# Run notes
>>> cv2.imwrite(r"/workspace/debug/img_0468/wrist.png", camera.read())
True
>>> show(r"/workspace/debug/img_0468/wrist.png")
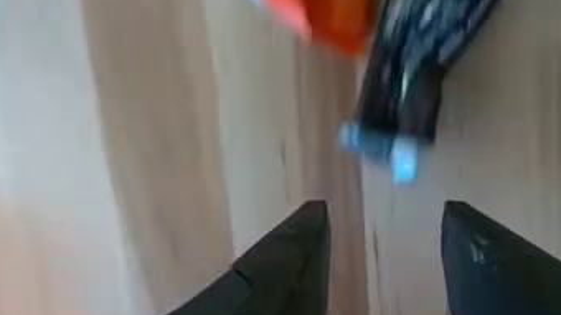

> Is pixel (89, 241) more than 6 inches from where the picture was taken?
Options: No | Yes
Yes
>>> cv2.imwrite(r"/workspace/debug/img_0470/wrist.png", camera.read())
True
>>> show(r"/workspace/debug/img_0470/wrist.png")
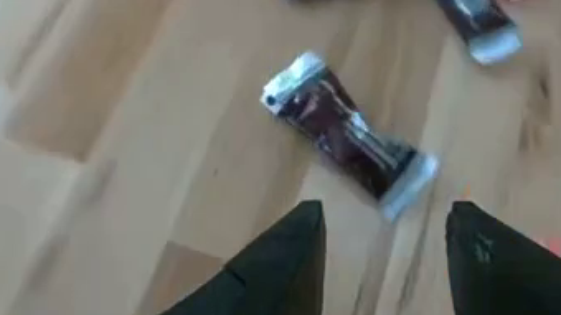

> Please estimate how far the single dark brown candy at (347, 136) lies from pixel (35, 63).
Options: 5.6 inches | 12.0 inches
5.6 inches
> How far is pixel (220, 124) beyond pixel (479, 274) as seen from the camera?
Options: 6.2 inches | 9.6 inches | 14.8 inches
6.2 inches
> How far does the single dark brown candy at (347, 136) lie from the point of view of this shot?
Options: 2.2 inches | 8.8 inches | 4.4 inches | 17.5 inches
8.8 inches
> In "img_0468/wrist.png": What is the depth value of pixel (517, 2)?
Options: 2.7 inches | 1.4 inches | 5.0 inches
5.0 inches
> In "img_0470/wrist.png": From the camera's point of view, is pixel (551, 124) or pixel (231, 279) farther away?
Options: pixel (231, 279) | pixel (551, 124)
pixel (551, 124)
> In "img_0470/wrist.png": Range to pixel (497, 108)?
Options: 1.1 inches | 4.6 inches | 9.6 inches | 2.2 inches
9.6 inches
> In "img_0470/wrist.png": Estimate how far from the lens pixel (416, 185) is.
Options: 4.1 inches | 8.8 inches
8.8 inches
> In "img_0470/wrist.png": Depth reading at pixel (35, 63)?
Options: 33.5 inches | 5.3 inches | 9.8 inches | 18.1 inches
9.8 inches
